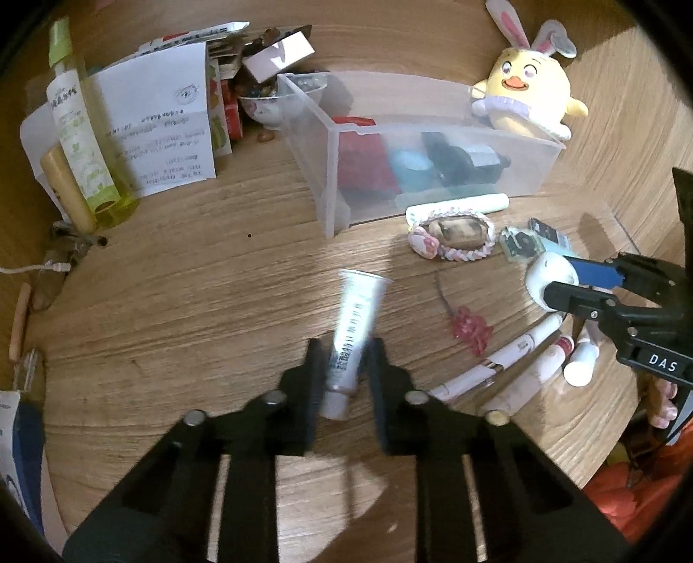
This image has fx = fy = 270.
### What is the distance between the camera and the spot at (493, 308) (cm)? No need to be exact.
Roughly 15 cm

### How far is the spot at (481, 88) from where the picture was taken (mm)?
Roughly 336 mm

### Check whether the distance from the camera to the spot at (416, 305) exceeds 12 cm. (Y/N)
Y

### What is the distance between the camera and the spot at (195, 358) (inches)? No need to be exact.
Roughly 5 in

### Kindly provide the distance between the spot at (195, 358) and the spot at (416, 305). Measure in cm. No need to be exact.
Roughly 13 cm

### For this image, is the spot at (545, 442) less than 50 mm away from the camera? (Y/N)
N

